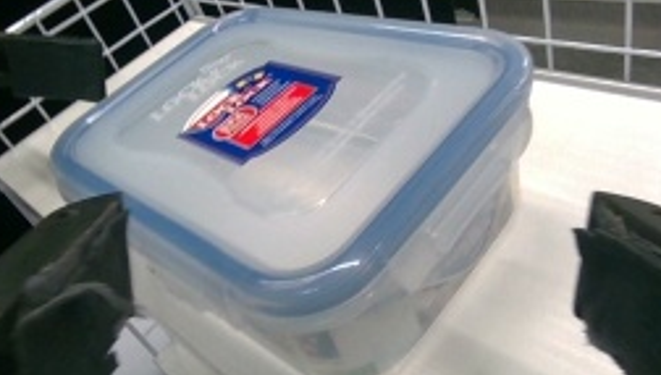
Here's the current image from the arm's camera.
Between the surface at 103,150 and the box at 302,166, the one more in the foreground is the box at 302,166.
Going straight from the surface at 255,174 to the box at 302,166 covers twelve millimetres.
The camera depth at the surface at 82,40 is two hundred fourteen millimetres.
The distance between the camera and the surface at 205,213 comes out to one hundred thirty millimetres.
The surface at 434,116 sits one hundred thirty-three millimetres from the camera.
